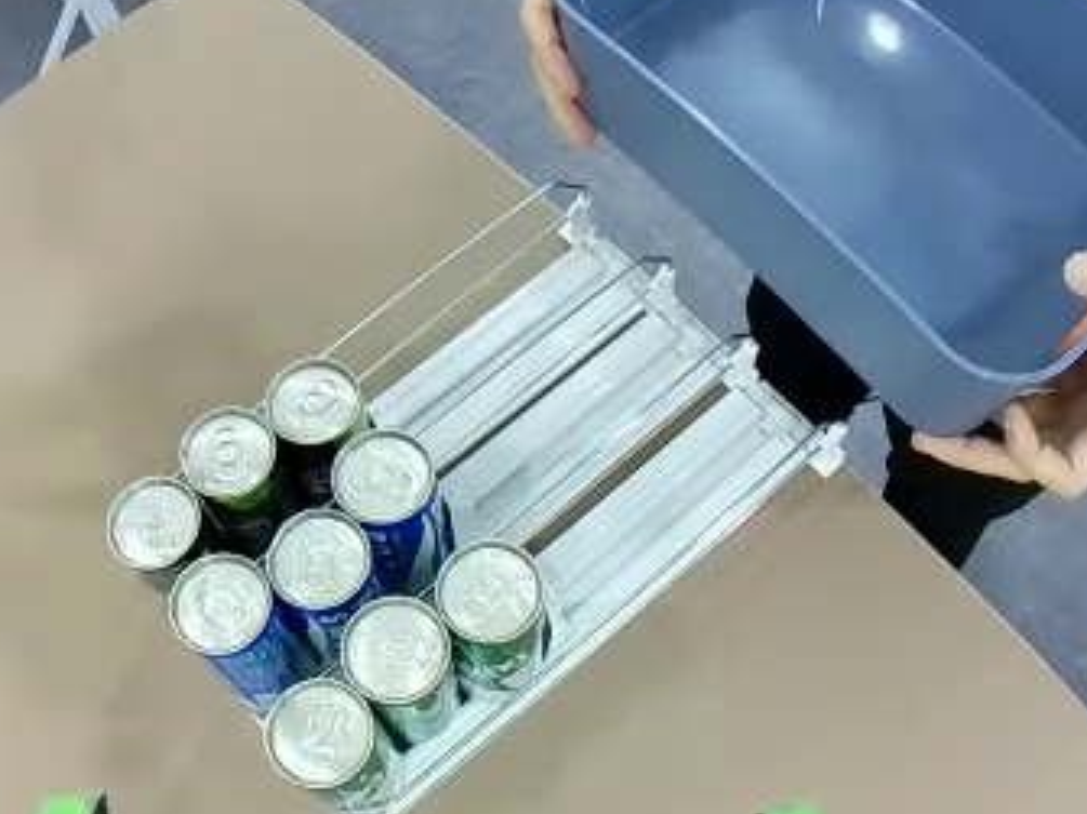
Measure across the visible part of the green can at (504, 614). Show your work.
Actual size ≈ 4.6 cm
Opposite edges: (450, 628), (545, 604)
Apparent size = √((545 - 450)² + (628 - 604)²) = 98 px
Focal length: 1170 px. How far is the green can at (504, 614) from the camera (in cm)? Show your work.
Distance from the camera = focal length · actual size / apparent size = 1170 · 4.6 / 98 = 54.9 cm
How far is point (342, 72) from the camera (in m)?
0.862
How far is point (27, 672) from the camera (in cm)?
71.1
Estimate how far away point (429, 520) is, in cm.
58.7
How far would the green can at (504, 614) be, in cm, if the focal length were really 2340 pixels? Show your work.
Distance from the camera = focal length · actual size / apparent size = 2340 · 4.6 / 98 = 109.8 cm
